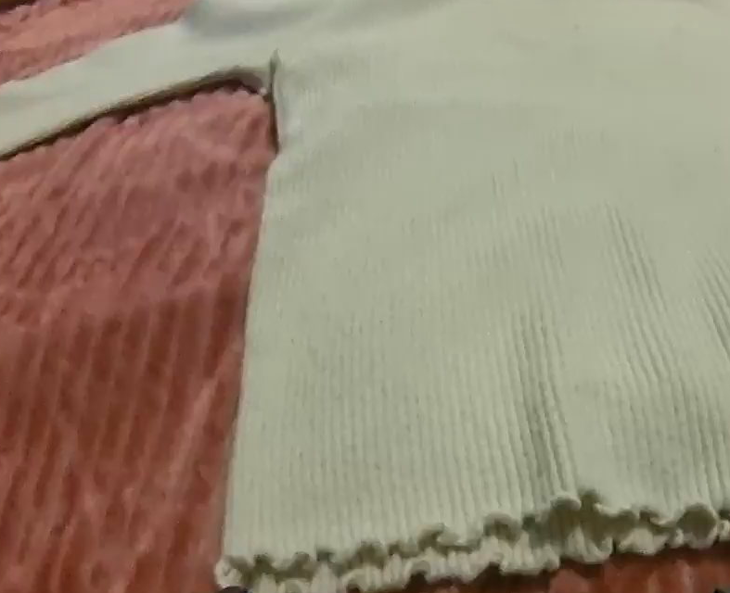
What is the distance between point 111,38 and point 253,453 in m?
0.39

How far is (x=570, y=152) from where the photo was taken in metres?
0.31

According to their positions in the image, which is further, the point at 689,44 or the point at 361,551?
the point at 689,44

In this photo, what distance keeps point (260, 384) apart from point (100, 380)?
7.6 cm

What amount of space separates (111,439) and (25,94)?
0.985ft

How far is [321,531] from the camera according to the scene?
8.03 inches

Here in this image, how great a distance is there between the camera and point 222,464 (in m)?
0.24

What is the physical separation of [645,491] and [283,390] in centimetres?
12.6

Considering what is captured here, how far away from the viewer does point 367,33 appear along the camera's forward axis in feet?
1.37

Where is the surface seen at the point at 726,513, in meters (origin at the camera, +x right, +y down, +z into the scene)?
(0.113, 0.066, 0.188)

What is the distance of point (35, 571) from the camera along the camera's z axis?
0.727 feet

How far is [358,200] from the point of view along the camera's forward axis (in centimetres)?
29.4

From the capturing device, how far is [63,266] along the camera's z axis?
0.31m

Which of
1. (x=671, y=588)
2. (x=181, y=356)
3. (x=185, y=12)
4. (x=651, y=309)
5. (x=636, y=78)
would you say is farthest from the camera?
(x=185, y=12)

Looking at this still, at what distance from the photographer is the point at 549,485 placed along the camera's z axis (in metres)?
0.20

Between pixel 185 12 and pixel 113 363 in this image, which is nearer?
pixel 113 363

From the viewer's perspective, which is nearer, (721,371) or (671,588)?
(671,588)

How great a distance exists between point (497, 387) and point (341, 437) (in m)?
0.06

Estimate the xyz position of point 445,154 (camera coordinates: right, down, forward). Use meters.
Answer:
(0.035, -0.065, 0.310)

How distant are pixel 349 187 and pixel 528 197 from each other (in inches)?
3.02

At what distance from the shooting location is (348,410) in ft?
0.76

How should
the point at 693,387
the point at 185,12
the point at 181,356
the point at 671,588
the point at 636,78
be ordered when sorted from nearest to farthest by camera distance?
the point at 671,588 → the point at 693,387 → the point at 181,356 → the point at 636,78 → the point at 185,12

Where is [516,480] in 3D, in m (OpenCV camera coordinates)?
(0.046, 0.057, 0.205)
